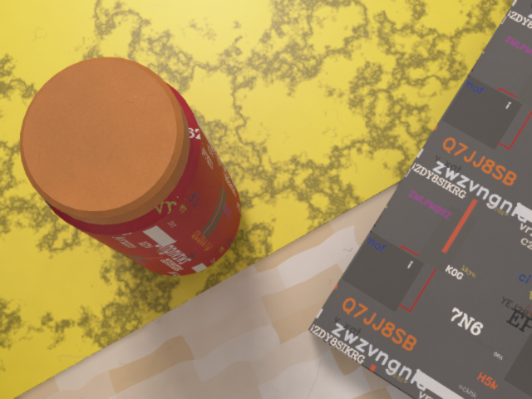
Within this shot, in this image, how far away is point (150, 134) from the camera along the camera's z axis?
0.929 feet

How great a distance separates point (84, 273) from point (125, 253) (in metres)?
0.08

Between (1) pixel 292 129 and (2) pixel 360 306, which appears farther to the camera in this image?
(1) pixel 292 129

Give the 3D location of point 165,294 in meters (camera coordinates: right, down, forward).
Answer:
(-0.049, 0.046, 0.410)

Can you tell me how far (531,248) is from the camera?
0.38 metres

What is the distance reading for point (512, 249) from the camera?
378 mm

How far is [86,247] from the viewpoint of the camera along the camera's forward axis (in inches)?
16.52

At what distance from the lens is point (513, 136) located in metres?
0.39

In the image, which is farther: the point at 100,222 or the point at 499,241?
the point at 499,241

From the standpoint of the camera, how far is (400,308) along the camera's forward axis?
37.7 centimetres

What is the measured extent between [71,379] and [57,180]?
6.18 inches

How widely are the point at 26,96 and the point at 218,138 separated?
10.4 cm

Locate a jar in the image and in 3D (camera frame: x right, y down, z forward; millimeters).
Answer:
(130, 165), at (-45, -11, 282)

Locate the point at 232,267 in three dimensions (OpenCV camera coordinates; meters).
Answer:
(-0.016, 0.033, 0.410)

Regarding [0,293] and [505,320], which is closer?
[505,320]

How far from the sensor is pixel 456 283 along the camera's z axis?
1.238 ft

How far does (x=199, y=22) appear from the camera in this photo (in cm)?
44.0

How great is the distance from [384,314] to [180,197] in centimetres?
12.6
